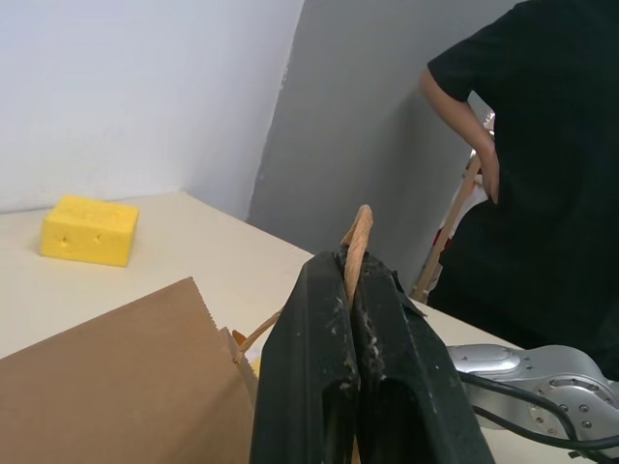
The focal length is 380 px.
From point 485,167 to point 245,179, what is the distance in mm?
626

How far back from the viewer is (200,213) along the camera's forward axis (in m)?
0.78

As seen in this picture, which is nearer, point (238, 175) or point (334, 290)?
point (334, 290)

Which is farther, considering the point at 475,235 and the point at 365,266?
the point at 475,235

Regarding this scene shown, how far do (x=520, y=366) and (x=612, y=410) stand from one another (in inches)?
2.44

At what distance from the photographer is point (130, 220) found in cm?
52.0

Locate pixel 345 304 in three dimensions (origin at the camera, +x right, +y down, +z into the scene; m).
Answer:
(0.006, 0.013, 0.068)

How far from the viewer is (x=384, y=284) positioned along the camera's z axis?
0.07 m

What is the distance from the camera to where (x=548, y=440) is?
0.917 ft

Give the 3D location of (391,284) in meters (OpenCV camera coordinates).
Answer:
(0.016, 0.010, 0.074)

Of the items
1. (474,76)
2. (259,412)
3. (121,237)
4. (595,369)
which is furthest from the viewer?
(474,76)

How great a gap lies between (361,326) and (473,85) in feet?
2.96

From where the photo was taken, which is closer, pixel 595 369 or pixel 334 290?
pixel 334 290

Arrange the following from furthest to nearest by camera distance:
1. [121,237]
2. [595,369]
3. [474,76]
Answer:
[474,76]
[121,237]
[595,369]

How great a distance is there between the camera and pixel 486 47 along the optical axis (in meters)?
0.81

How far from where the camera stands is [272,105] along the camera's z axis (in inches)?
41.02

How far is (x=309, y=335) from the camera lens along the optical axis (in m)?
0.06

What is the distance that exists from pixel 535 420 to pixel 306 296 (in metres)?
0.31

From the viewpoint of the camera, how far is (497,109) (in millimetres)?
813

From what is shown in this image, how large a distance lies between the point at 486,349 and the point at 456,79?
682mm

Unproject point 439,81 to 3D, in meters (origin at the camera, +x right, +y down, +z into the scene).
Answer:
(0.288, -0.338, 0.835)

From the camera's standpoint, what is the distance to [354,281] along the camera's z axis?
7.4 cm

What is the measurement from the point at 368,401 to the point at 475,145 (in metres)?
0.89
